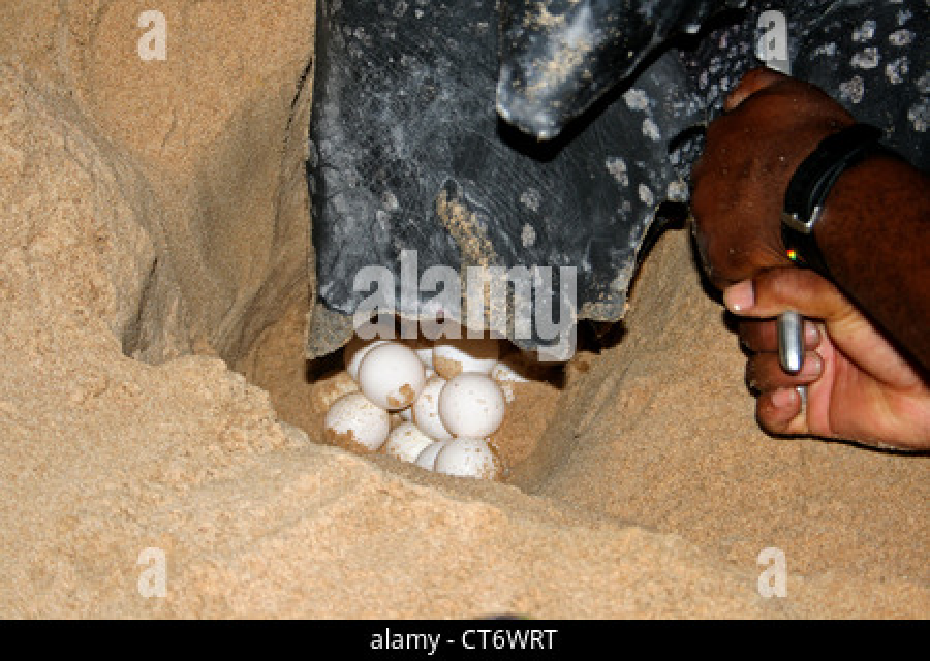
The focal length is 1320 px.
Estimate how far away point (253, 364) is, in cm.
102.6
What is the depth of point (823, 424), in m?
0.77
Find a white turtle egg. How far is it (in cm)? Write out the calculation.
Position in the image: (391, 376)
Edges: (368, 352), (414, 401)
Apparent size = √((414 − 368)² + (401 − 352)²) = 67 px
True size ≈ 4.9 cm
Distance from the camera = focal length × true size / apparent size = 1320 × 4.9 / 67 = 96.5 cm
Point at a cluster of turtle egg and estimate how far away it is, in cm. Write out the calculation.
Position in the image: (426, 403)
Edges: (337, 399), (505, 407)
Apparent size = √((505 − 337)² + (407 − 399)²) = 168 px
True size ≈ 12.4 cm
Distance from the camera = focal length × true size / apparent size = 1320 × 12.4 / 168 = 97.4 cm
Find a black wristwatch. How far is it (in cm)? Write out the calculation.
Position in the image: (821, 186)
Edges: (788, 257), (858, 124)
Apparent size = √((858 − 788)² + (257 − 124)²) = 150 px
True size ≈ 7.8 cm
Distance from the camera = focal length × true size / apparent size = 1320 × 7.8 / 150 = 68.6 cm
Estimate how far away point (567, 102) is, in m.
0.70
